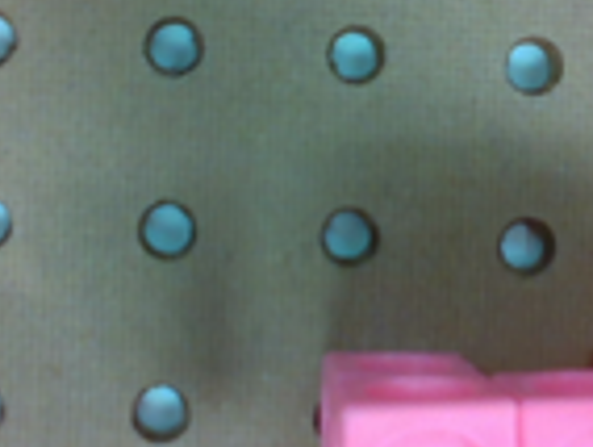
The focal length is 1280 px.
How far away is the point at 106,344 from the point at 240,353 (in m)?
0.018

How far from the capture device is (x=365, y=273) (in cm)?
17.9

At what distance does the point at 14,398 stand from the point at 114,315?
18 mm

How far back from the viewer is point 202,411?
0.587ft

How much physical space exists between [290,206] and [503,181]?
30mm

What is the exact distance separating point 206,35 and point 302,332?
0.142 ft

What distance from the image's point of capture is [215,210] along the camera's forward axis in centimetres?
17.8

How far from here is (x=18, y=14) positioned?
0.176 meters

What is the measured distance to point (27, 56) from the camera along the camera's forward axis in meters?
0.176

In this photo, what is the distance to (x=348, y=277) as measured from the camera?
0.179 m

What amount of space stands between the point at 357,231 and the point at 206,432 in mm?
35

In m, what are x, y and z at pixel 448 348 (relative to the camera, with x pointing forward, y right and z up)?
(0.180, 0.021, -0.018)

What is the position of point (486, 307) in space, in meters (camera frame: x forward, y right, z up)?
(0.180, 0.027, -0.012)

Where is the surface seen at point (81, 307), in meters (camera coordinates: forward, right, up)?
(0.178, -0.030, -0.011)

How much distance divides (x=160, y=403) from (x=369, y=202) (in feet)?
0.133

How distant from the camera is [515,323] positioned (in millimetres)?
180

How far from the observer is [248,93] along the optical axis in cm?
17.7

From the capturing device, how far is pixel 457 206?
0.179 metres
